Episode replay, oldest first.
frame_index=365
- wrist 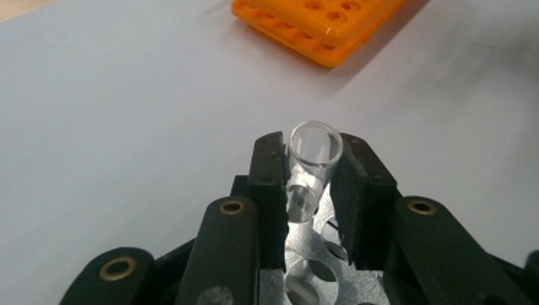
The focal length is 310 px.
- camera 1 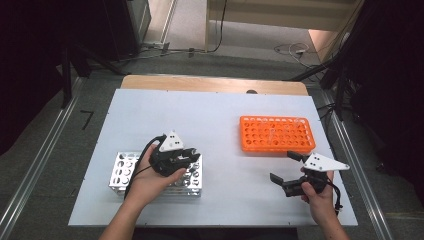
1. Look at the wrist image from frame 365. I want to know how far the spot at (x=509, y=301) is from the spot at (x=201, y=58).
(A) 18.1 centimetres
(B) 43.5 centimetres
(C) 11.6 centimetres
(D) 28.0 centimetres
(D) 28.0 centimetres
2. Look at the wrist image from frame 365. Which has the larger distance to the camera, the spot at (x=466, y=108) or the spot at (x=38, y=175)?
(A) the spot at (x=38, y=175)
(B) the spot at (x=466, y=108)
(B) the spot at (x=466, y=108)
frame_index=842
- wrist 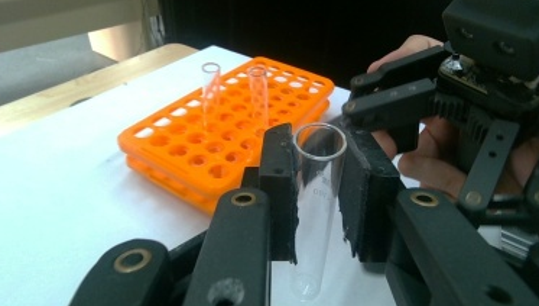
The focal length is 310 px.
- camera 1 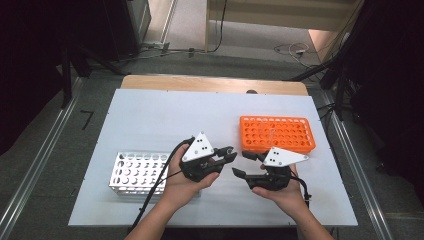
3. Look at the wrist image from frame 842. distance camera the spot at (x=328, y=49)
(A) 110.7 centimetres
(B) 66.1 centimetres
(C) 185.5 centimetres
(A) 110.7 centimetres
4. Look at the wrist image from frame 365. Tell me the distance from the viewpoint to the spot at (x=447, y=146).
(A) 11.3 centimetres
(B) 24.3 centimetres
(B) 24.3 centimetres
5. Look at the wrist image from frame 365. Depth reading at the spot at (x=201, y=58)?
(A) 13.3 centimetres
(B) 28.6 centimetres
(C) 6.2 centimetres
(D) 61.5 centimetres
(B) 28.6 centimetres
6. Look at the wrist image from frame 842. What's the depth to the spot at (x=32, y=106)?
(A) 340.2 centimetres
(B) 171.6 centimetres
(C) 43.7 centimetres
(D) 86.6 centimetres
(C) 43.7 centimetres
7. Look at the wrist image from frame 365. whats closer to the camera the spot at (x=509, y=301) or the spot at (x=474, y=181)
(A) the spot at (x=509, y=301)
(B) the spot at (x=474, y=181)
(A) the spot at (x=509, y=301)
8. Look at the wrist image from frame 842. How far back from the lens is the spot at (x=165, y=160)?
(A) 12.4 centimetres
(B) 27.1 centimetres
(B) 27.1 centimetres
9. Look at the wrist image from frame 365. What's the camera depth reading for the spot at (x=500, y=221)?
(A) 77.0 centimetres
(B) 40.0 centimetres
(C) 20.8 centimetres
(C) 20.8 centimetres
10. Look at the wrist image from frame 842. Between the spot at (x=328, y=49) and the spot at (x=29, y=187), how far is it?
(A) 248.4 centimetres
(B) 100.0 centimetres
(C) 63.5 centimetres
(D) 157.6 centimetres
(B) 100.0 centimetres
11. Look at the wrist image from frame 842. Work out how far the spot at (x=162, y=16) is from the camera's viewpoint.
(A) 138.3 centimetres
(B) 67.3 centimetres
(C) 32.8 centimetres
(A) 138.3 centimetres
